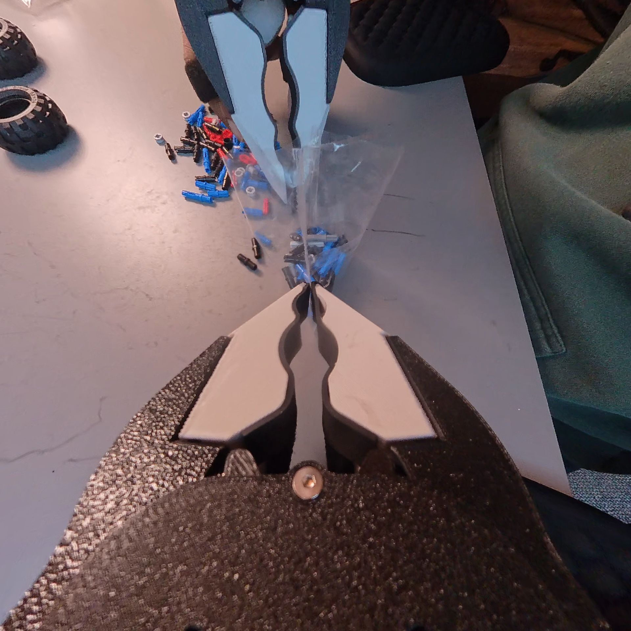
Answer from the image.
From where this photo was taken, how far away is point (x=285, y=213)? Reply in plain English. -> The distance from the camera to point (x=285, y=213) is 20.6 cm.
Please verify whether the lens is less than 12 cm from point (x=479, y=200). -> No.
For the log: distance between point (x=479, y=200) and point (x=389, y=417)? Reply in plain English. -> The distance of point (x=479, y=200) from point (x=389, y=417) is about 23.0 cm.
